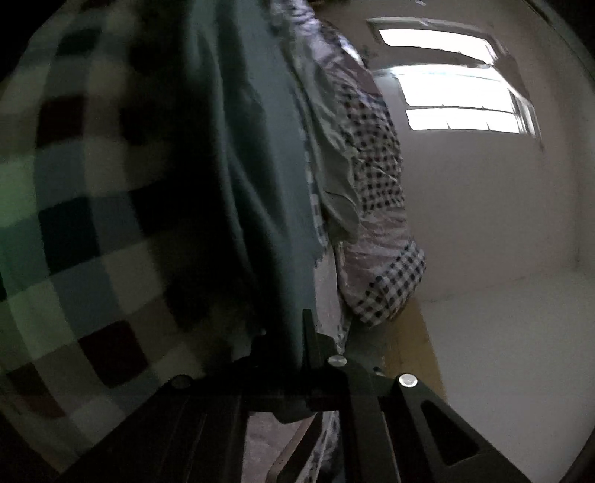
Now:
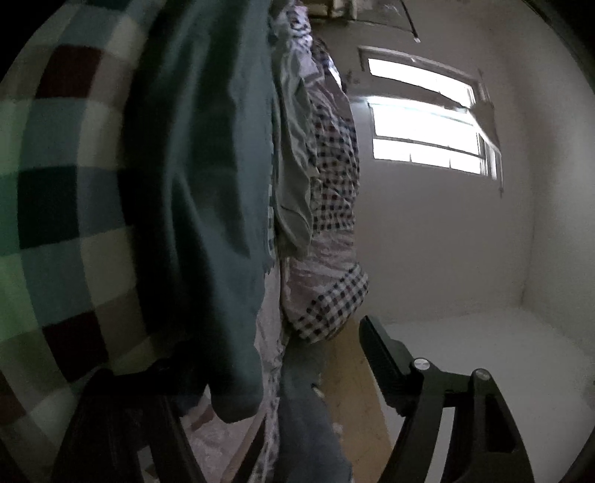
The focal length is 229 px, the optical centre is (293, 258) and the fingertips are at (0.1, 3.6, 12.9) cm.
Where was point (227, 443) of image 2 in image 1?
[274, 435]
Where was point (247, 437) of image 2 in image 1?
[299, 430]
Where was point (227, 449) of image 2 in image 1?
[275, 441]
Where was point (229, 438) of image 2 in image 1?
[277, 431]
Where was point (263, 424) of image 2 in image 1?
[318, 417]
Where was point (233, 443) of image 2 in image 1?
[282, 435]
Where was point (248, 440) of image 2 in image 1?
[298, 432]
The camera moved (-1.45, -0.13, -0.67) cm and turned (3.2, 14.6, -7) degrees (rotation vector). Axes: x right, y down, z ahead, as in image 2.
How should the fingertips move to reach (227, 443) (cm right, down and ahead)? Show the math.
In image 1: (274, 435)
Lens distortion: too large to triangulate
Depth by eye ≈ 14.1 cm
Right of the camera ≈ -5.7 cm
Down from the camera ≈ 15.9 cm
Offset = (right, down, depth) - fingertips = (-5.7, 15.9, 14.1) - (0.1, 3.6, 12.9) = (-5.8, 12.3, 1.2) cm
Would the fingertips close on that exact spot? no
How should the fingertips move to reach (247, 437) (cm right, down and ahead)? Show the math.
In image 1: (299, 430)
Lens distortion: too large to triangulate
Depth by eye ≈ 19.0 cm
Right of the camera ≈ -5.1 cm
Down from the camera ≈ 19.7 cm
Offset = (right, down, depth) - fingertips = (-5.1, 19.7, 19.0) - (0.1, 3.6, 12.9) = (-5.2, 16.1, 6.1) cm
Would the fingertips close on that exact spot? no
